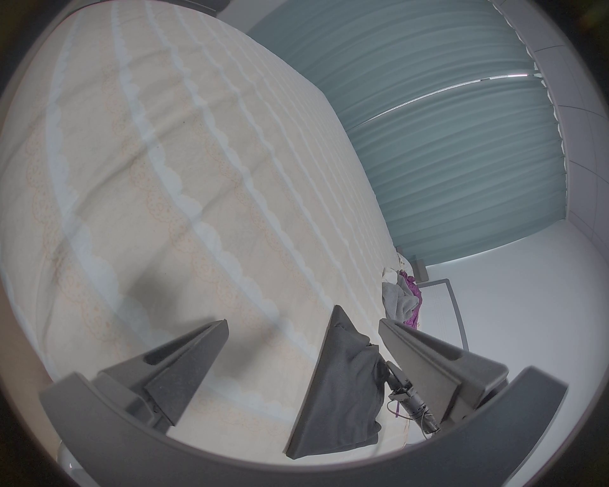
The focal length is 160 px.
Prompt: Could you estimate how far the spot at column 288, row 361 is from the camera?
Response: 0.147 meters

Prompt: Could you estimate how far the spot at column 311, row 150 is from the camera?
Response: 0.344 meters

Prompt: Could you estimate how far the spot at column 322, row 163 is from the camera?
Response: 0.371 meters

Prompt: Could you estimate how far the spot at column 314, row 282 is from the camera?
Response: 0.220 meters

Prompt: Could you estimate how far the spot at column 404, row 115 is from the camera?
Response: 1.033 meters

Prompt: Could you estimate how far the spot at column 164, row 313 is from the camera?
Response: 0.079 meters

